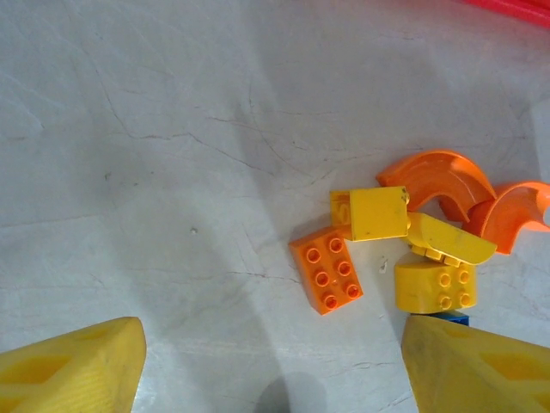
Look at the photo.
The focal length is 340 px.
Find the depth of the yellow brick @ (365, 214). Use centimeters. 20.5 centimeters
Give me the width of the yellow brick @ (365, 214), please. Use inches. 1.2 inches
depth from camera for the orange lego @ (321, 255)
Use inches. 8.4 inches
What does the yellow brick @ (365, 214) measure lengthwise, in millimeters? 47 millimeters
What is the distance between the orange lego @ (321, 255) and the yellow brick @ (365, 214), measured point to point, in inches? 1.5 inches
